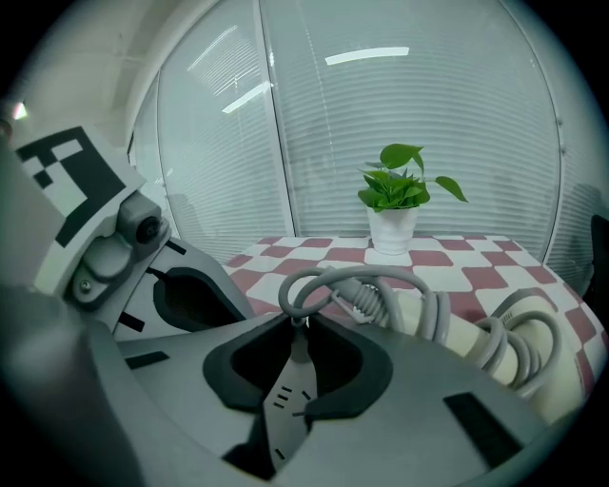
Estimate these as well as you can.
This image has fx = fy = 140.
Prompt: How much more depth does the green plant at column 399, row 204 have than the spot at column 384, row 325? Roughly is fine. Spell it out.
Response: Six inches.

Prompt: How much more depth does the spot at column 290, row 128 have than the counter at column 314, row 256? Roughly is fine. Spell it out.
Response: Three inches.

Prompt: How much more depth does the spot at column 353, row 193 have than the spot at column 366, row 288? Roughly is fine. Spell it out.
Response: Thirteen inches.

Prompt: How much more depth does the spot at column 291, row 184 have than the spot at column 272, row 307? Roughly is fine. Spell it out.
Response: Eleven inches.

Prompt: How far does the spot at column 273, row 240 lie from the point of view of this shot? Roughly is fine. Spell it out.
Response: Nineteen inches.

